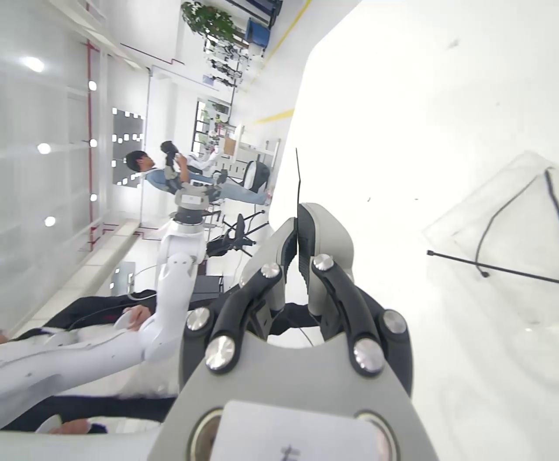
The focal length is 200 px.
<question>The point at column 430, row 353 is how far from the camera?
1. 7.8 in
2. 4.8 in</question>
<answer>1. 7.8 in</answer>
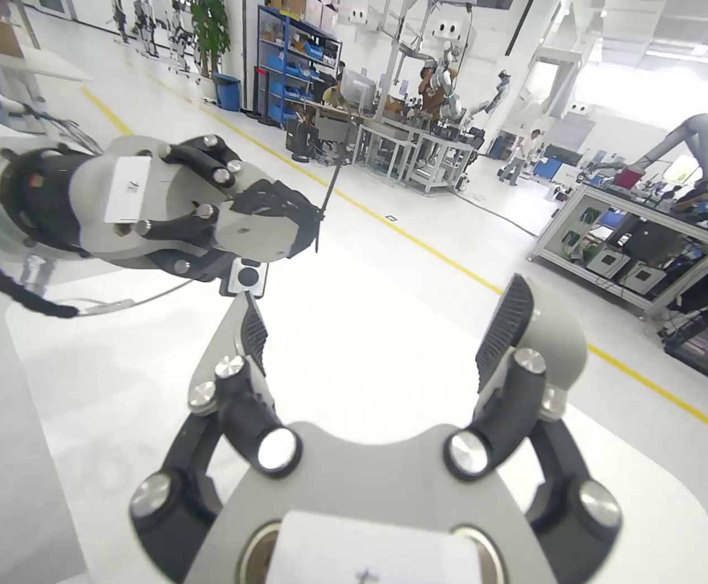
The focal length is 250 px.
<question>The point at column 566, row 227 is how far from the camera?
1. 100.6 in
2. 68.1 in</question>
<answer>1. 100.6 in</answer>
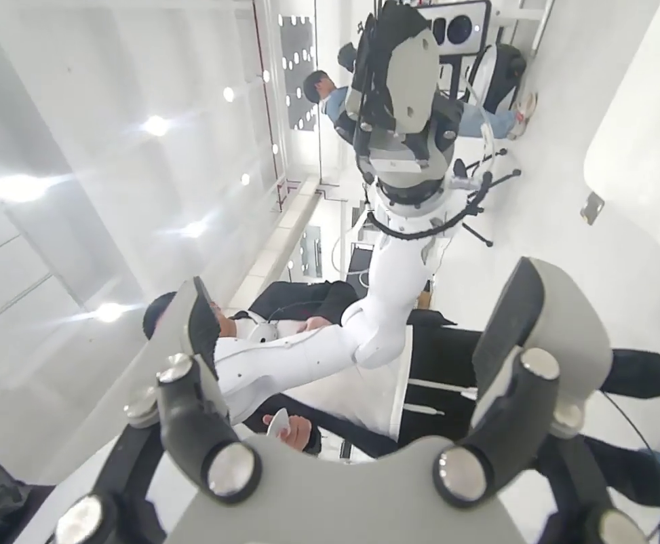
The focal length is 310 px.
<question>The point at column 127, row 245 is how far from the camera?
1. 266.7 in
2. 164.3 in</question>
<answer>2. 164.3 in</answer>
